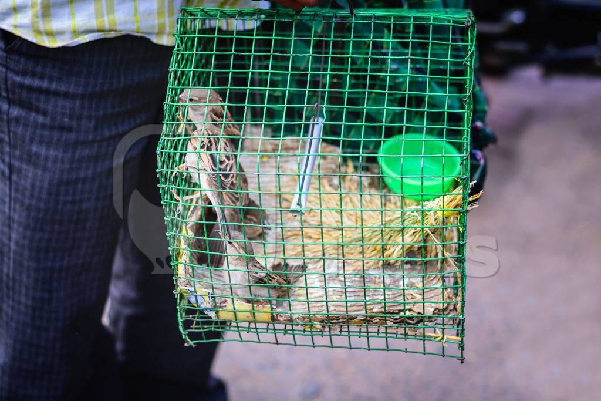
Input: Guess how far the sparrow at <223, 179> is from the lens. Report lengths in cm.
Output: 87.8 centimetres.
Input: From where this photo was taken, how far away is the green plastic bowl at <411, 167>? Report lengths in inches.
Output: 38.9 inches.
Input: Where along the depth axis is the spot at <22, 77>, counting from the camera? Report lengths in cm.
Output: 91.2 centimetres.
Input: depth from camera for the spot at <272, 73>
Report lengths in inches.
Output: 43.3 inches.
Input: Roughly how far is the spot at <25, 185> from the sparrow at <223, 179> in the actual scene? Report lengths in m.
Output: 0.222 metres.
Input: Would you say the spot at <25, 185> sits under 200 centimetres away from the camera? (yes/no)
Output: Yes.
